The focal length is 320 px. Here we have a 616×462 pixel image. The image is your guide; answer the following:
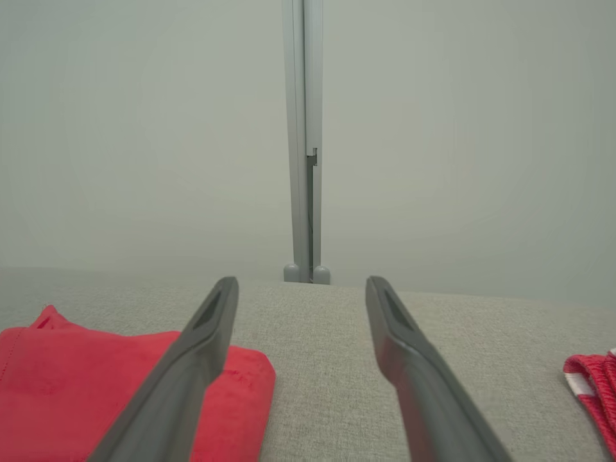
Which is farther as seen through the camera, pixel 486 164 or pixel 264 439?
pixel 486 164

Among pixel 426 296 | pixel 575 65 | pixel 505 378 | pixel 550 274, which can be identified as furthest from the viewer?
pixel 550 274

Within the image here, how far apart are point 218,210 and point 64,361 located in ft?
1.789

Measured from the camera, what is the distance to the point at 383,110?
1.966 ft

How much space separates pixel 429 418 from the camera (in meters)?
0.061

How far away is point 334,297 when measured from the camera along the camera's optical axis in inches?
14.77

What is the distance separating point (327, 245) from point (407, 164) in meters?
0.232

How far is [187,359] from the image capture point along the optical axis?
2.74 inches

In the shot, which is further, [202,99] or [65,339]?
[202,99]

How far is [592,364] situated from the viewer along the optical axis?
22.7 cm

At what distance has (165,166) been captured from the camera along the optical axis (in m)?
0.706

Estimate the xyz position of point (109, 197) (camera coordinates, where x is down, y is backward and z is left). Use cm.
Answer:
(-8.1, -75.6, 48.6)

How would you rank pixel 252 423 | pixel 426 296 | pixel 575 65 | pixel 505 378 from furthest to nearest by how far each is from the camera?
1. pixel 575 65
2. pixel 426 296
3. pixel 505 378
4. pixel 252 423

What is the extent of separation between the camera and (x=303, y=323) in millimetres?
314

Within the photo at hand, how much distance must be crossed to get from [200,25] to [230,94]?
5.07 inches

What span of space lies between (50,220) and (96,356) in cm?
82.3

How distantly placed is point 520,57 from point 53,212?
3.527 ft

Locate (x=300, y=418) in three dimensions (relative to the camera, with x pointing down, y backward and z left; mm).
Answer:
(127, -204, 5)

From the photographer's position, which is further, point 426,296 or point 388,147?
point 388,147

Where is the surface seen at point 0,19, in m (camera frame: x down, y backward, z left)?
(-0.460, -0.653, 0.663)

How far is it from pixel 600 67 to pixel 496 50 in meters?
0.165

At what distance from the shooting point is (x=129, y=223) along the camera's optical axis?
0.772 metres

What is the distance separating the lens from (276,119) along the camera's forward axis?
0.638m
